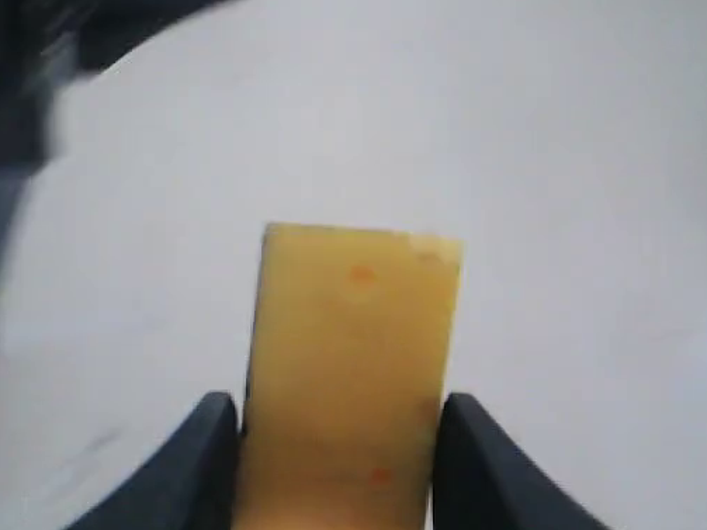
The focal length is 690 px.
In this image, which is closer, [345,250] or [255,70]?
[345,250]

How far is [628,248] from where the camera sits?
458mm

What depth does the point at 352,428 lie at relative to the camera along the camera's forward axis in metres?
0.112

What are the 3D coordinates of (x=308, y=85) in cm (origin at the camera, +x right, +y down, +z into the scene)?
(-3.9, -15.5, 59.7)

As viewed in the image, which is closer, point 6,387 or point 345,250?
point 345,250

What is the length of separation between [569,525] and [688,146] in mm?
513

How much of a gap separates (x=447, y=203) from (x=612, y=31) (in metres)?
0.287

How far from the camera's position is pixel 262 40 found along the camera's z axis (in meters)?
0.650

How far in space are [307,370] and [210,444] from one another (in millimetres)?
22

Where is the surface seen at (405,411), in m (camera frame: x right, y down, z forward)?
(0.008, 0.024, 0.112)

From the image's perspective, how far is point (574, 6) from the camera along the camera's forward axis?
0.678 m

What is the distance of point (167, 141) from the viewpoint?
548mm

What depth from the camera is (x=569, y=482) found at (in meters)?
0.356

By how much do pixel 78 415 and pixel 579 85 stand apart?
461mm

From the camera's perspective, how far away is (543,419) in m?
0.379

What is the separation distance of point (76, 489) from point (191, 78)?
0.378 m

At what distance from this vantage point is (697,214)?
1.562ft

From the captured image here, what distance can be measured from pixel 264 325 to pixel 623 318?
0.356m

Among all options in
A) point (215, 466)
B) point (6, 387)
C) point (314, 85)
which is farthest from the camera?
point (314, 85)

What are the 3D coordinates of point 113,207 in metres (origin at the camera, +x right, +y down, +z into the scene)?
(-0.172, -0.041, 0.495)

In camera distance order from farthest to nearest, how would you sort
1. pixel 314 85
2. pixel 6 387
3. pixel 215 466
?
pixel 314 85 → pixel 6 387 → pixel 215 466

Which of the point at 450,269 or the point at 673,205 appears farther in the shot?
the point at 673,205

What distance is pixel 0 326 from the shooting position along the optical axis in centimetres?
42.3
